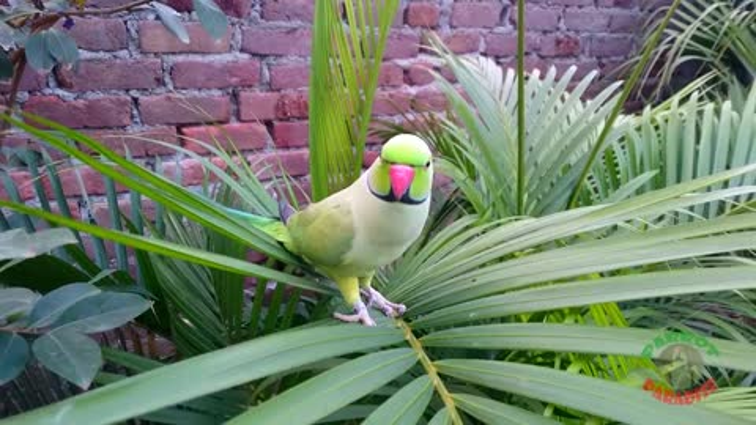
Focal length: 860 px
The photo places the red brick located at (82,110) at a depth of 1.70 meters.
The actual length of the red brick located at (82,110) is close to 0.21 meters.
